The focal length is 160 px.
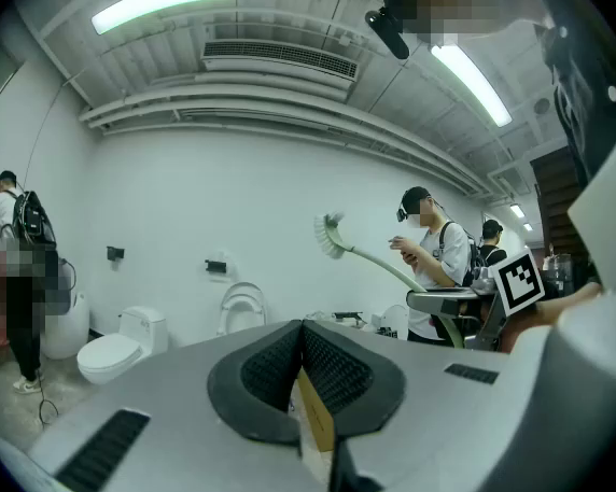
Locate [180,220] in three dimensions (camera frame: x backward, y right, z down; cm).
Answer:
(-122.8, -116.8, -23.2)

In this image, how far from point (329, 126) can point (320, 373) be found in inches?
76.25

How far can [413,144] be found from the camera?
1.52 m

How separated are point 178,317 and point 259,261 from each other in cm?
95.7

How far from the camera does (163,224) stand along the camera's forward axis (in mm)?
1180

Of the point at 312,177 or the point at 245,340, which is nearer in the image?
the point at 245,340

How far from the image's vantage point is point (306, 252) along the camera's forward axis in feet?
4.92

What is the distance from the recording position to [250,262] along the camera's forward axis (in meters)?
1.37

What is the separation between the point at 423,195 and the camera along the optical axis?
0.85 metres

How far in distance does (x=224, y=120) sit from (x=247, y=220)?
1116 millimetres

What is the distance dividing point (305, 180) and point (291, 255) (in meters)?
0.76

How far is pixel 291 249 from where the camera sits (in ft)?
4.82

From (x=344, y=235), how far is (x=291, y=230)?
531 millimetres

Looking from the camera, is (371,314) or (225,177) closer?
(225,177)

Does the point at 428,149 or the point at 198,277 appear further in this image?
the point at 428,149

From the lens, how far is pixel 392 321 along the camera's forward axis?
141.1 cm

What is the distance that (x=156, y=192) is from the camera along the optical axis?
3.814 feet

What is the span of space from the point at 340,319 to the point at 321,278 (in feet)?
1.38

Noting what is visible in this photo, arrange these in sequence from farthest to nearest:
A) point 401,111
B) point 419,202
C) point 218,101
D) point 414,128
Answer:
1. point 414,128
2. point 401,111
3. point 218,101
4. point 419,202

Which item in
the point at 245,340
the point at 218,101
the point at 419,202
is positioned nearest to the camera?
the point at 245,340

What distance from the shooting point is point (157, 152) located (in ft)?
3.80

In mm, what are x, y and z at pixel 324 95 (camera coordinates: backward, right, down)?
(-1107, 167, -1329)

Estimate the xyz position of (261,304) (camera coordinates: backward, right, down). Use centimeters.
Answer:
(-114.9, -34.7, 44.0)
